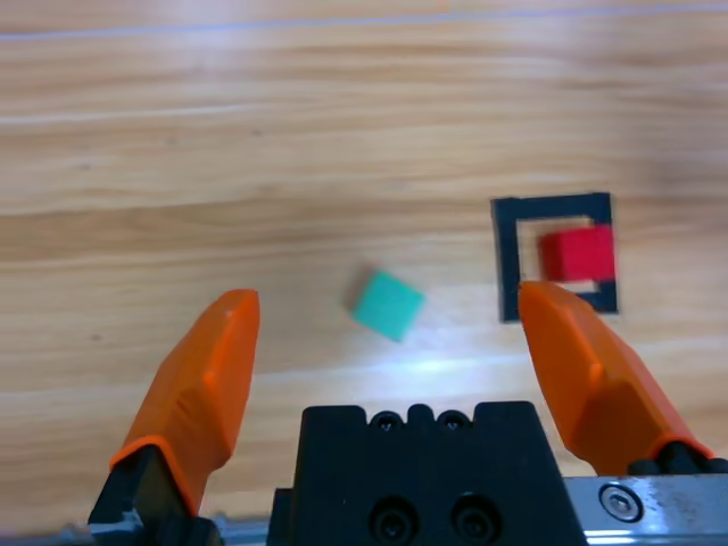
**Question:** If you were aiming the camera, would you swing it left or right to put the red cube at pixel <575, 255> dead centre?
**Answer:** Right

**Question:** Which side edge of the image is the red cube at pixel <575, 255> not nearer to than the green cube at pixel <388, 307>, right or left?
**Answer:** Left

